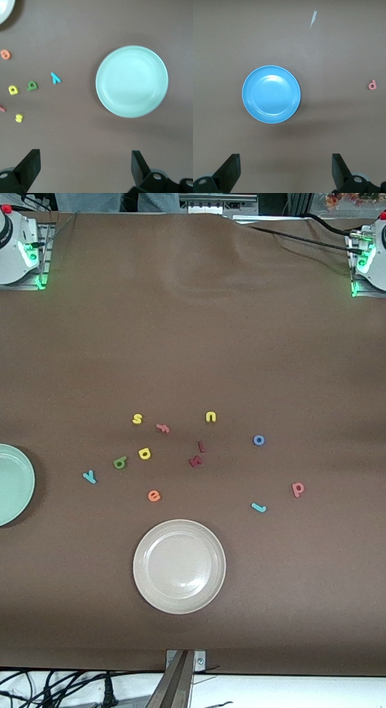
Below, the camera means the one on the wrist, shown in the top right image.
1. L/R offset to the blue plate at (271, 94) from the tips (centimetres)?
7.7 cm left
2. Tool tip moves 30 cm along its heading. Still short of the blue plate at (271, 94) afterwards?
yes
